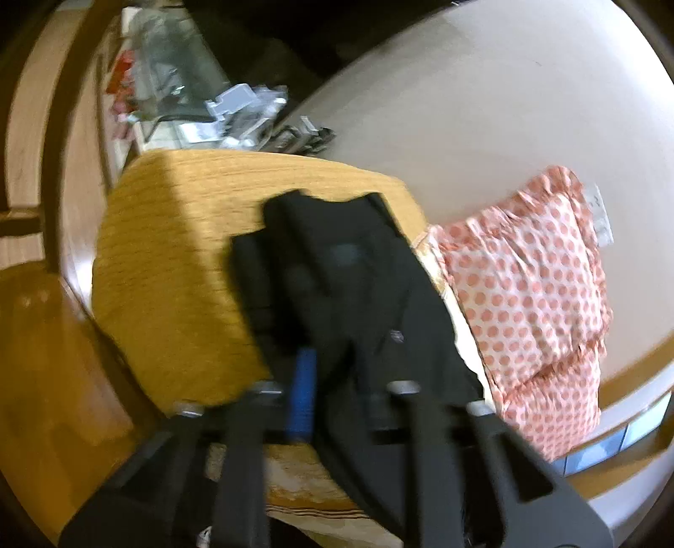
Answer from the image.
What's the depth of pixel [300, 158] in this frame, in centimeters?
22.1 centimeters
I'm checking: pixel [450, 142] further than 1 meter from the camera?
no
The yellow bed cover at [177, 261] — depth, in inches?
4.8 inches
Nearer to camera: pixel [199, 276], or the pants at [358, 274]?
pixel [199, 276]
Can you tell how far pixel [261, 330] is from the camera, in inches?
4.3 inches
